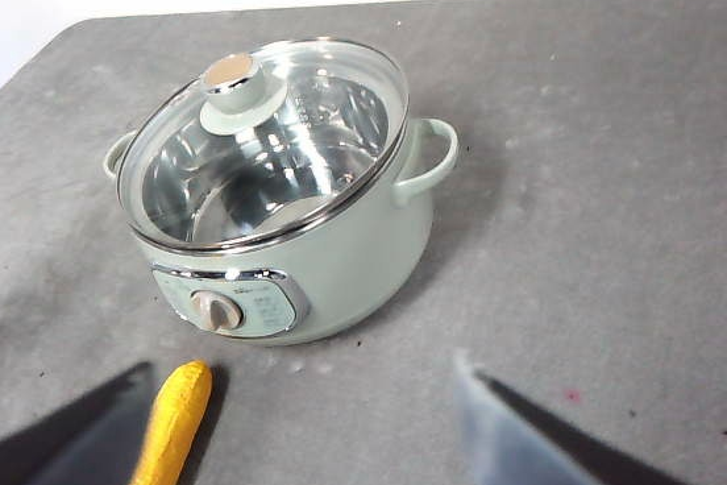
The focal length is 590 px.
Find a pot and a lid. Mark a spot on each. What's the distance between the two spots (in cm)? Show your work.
Pot: at (274, 183), depth ~ 53.8 cm
Lid: at (257, 150), depth ~ 51.7 cm
Difference in the image plane ~ 2.9 cm
Depth difference = 53.8 - 51.7 = 2.1 cm
Straight-line distance = sqrt(difference in the image plane**2 + depth difference**2) = sqrt(2.9**2 + 2.1**2) = 3.6 cm
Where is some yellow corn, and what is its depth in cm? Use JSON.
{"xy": [181, 401], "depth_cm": 44.7}
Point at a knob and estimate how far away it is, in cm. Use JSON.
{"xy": [219, 314], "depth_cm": 42.1}
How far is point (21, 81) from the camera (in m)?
0.967
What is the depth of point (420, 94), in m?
0.651
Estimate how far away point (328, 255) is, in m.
0.401
